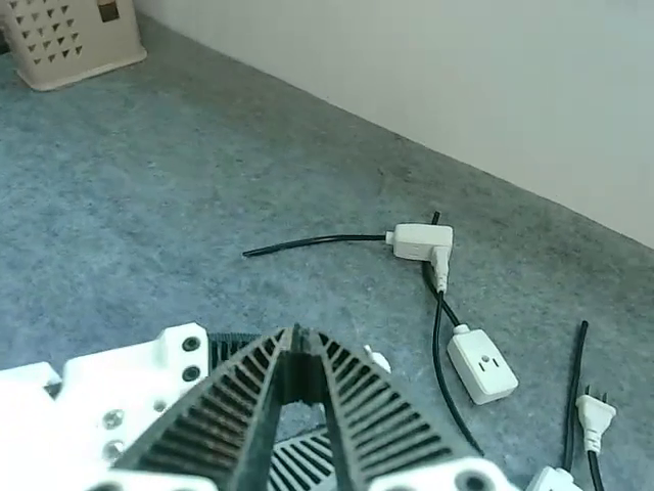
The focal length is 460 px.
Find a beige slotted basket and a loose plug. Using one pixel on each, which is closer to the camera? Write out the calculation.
Beige slotted basket: pixel (72, 35), depth ≈ 52.7 cm
Loose plug: pixel (595, 414), depth ≈ 31.5 cm
Depths: 31.5 < 52.7
Answer: loose plug
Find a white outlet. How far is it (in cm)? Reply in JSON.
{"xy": [421, 240], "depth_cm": 38.8}
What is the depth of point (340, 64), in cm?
55.0
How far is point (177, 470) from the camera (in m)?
0.078
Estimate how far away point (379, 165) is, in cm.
49.4
